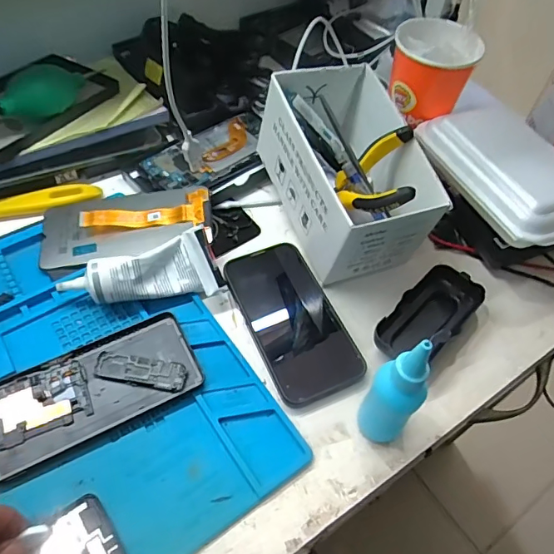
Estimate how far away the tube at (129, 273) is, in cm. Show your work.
Endpoints: (57, 290), (208, 242)
True size: about 13.6 cm
Size in the image = sqrt((208 - 57)^2 + (290 - 242)^2) = 158 px
Focal length: about 480 px
Distance from the camera = focal length * true size / size in the image = 480 * 13.6 / 158 = 41.3 cm
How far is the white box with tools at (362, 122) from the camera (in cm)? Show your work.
Endpoints: (305, 69), (395, 267)
True size: about 20.5 cm
Size in the image = sqrt((395 - 305)^2 + (267 - 69)^2) = 217 px
Distance from the camera = focal length * true size / size in the image = 480 * 20.5 / 217 = 45.3 cm
